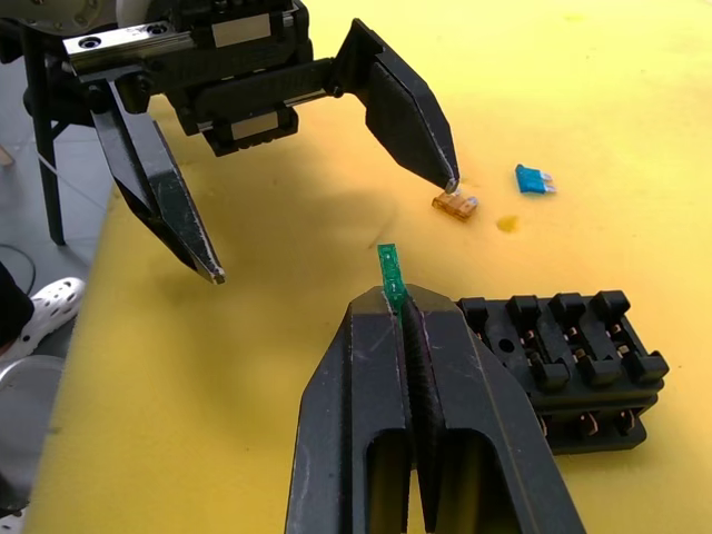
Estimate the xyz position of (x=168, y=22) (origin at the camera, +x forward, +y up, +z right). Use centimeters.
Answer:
(13.6, 7.6, -5.9)

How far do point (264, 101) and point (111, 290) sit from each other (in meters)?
0.094

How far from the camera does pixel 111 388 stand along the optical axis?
0.144 m

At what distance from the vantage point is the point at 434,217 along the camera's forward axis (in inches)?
8.08

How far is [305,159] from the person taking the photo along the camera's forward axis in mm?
226

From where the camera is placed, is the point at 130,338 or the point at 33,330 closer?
the point at 130,338

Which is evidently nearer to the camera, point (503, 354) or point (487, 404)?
point (487, 404)

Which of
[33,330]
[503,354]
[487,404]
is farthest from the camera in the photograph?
[33,330]

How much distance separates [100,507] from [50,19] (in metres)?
0.218

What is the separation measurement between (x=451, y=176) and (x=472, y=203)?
0.264 feet

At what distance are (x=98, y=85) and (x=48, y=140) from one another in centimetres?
105.1

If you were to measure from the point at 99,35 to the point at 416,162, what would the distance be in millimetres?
106

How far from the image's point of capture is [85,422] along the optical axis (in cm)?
13.7

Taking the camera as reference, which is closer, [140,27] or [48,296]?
[140,27]

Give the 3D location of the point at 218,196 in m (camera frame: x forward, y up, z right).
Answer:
(0.206, 0.032, -0.065)

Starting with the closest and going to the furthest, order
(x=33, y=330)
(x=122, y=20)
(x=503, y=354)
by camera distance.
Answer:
1. (x=503, y=354)
2. (x=122, y=20)
3. (x=33, y=330)

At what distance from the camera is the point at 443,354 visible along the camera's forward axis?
7.0 cm

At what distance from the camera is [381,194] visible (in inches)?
8.39

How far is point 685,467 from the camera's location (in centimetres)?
13.7

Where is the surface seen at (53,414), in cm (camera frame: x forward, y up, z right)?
(13.8, -4.8, -9.7)

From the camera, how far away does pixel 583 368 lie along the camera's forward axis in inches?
4.97

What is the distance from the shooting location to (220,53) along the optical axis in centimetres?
14.1

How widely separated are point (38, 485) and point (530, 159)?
25.2 centimetres
